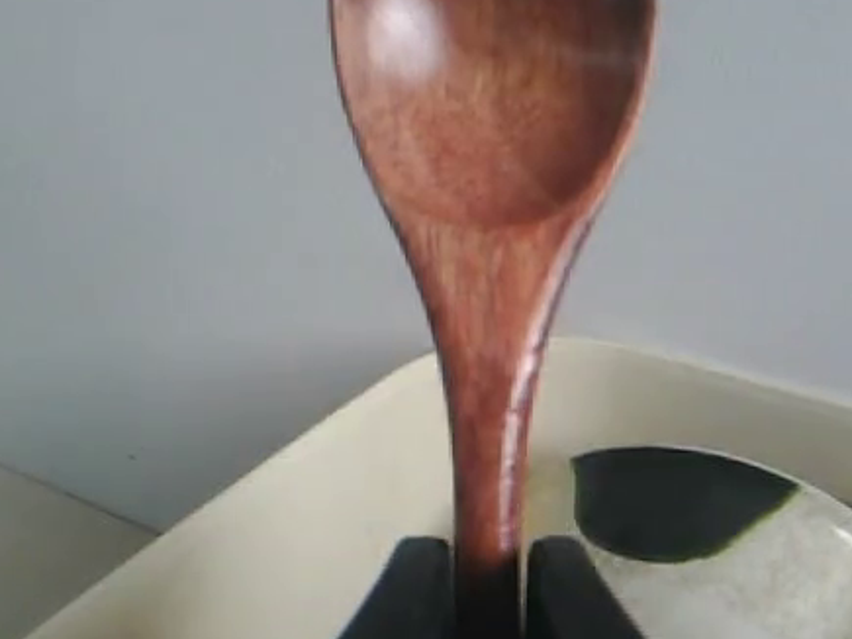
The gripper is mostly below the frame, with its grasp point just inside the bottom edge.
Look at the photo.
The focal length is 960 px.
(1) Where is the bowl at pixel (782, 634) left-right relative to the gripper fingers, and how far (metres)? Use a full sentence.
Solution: With respect to the gripper tips, the lateral displacement of the bowl at pixel (782, 634) is 0.065 m to the right.
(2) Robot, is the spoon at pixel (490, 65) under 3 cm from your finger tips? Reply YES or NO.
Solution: NO
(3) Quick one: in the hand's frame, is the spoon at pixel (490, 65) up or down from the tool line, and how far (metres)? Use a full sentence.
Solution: The up/down offset of the spoon at pixel (490, 65) from the tool axis, in the tool frame, is 0.064 m up.
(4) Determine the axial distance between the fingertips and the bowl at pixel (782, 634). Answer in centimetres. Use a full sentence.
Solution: Moving straight along its axis, the tool tip reaches the level of the bowl at pixel (782, 634) after 7.4 cm.
